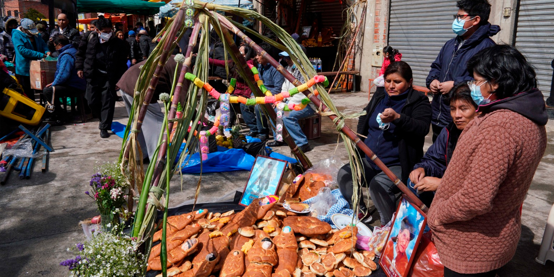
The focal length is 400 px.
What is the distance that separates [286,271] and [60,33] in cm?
806

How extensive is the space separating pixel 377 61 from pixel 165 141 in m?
8.71

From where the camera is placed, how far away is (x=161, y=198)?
2525 millimetres

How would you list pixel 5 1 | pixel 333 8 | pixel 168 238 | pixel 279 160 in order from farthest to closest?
1. pixel 5 1
2. pixel 333 8
3. pixel 279 160
4. pixel 168 238

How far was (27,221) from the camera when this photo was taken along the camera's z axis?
3777 mm

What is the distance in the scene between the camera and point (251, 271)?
265 centimetres

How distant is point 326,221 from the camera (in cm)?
347

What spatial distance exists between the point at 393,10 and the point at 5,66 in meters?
8.81

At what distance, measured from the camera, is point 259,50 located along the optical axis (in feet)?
8.96

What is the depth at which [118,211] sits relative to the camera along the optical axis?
3299 mm

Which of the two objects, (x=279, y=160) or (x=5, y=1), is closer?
(x=279, y=160)

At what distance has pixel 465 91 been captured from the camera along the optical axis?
8.33ft

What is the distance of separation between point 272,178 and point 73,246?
1825 millimetres

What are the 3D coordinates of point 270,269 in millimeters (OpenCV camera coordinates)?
(-45, 871, 2686)

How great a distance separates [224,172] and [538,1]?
21.2 ft

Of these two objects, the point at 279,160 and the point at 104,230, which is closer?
the point at 104,230

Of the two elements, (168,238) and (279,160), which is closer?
(168,238)

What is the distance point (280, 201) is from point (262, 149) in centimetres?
151

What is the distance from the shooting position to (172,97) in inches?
106

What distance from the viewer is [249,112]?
673cm

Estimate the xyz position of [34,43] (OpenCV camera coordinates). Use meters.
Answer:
(-5.03, -1.96, 8.37)

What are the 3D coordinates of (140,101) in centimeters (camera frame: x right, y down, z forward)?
(-101, -27, 299)

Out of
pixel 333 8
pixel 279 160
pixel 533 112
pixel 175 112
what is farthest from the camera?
pixel 333 8
